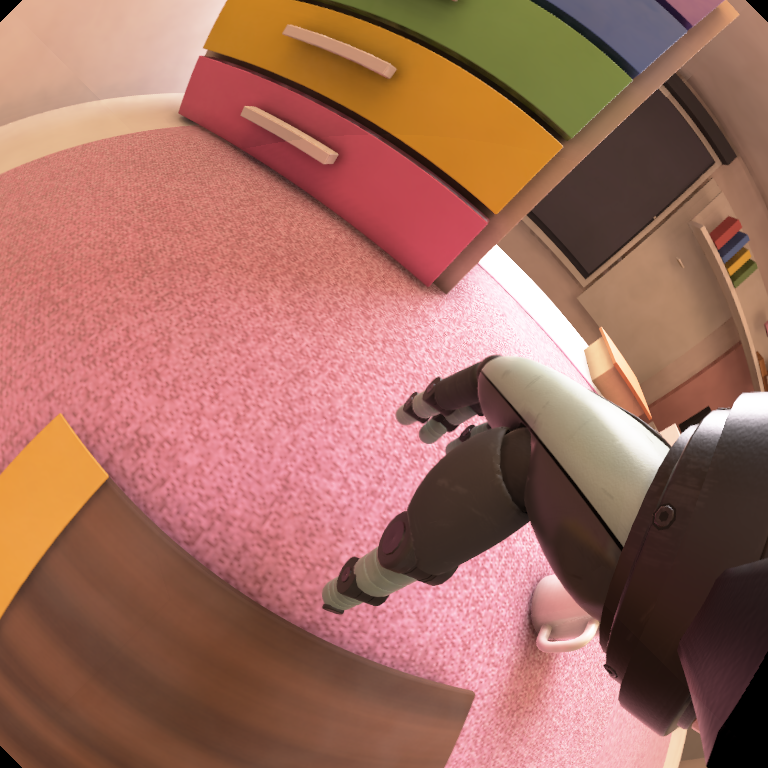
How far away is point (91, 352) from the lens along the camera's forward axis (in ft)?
0.498

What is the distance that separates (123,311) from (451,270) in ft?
1.357

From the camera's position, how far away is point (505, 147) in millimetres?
284

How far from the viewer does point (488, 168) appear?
308mm

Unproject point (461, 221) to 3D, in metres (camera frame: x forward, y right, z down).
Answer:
(0.363, 0.099, -0.208)

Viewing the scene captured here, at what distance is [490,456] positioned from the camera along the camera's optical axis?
0.239 feet

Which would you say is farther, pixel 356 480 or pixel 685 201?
pixel 685 201

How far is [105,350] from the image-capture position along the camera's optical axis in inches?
6.27

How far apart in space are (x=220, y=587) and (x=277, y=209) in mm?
404

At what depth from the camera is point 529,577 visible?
0.863ft

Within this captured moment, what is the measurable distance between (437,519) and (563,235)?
2.366 metres

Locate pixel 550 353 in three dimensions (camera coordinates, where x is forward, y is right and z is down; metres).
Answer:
(0.630, 0.365, -0.067)

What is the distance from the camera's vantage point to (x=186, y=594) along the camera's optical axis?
10.1 centimetres

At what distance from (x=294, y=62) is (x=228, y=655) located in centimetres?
61.5

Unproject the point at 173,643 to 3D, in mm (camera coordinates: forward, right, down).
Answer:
(84, -93, 114)

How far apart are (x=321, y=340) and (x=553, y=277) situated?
238.1cm

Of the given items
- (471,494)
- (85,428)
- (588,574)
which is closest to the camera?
(588,574)

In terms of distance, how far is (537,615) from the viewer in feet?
0.749

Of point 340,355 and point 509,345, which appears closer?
point 340,355

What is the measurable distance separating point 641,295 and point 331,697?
8.844 feet

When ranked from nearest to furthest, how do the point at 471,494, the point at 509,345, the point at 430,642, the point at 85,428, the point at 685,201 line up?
the point at 471,494, the point at 85,428, the point at 430,642, the point at 509,345, the point at 685,201

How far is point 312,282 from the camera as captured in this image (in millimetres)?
313
